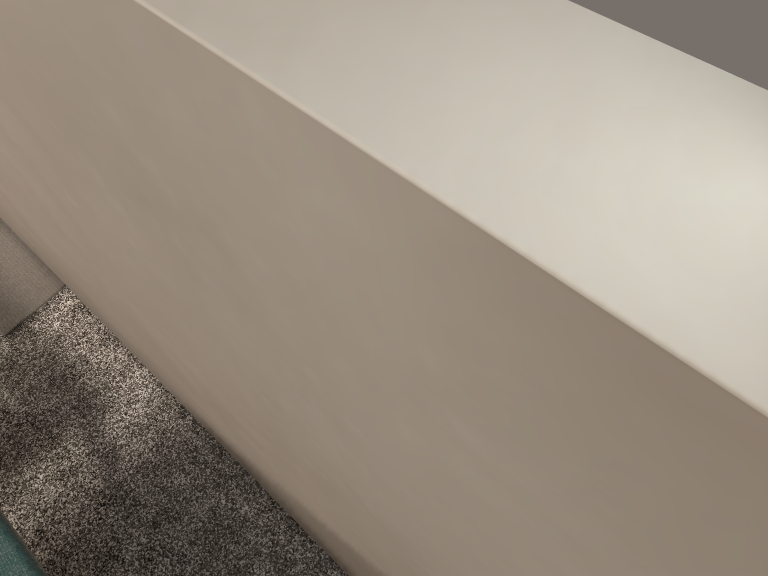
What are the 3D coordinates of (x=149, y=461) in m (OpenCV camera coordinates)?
(-0.800, 0.592, 2.064)

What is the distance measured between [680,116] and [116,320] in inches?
67.36

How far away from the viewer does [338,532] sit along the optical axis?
1175mm

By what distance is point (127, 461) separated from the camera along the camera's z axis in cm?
206.4

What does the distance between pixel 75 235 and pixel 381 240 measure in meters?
0.93

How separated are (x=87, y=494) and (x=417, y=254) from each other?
215.4 cm

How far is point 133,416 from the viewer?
2.15m

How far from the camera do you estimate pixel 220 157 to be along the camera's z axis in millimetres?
305

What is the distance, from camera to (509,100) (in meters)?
0.22

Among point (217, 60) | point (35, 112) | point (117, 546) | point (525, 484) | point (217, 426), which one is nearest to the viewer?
point (217, 60)

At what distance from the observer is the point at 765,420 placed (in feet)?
0.51

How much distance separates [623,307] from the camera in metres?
0.17

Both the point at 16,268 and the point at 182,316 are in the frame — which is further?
the point at 16,268

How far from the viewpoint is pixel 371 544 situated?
0.93 metres

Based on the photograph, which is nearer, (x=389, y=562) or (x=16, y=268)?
(x=389, y=562)

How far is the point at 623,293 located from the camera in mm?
173

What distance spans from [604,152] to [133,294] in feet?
2.99

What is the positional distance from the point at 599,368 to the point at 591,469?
7.0 centimetres

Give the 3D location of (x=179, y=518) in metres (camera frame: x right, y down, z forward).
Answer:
(-0.663, 0.747, 1.962)

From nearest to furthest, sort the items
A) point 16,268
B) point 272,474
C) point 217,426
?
point 272,474 → point 217,426 → point 16,268

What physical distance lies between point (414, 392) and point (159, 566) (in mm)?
1893

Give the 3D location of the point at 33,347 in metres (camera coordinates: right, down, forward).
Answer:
(-1.335, 0.227, 2.305)

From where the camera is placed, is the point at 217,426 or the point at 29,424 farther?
the point at 29,424
